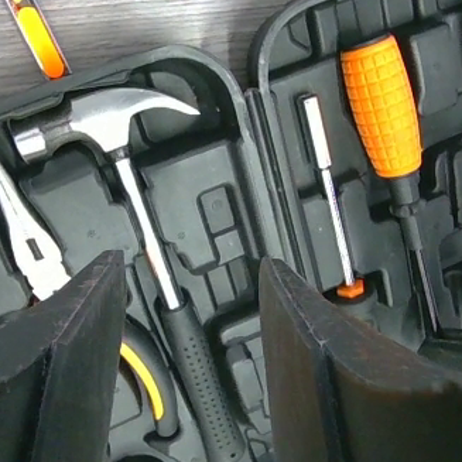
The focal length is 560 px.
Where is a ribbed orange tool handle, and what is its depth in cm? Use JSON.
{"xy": [382, 99], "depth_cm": 24.4}
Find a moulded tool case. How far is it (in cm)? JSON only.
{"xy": [231, 181], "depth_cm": 23.9}
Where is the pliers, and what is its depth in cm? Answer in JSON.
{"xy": [36, 249], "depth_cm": 23.0}
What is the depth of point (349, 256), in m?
0.274
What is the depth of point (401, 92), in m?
0.244
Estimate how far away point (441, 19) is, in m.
0.254
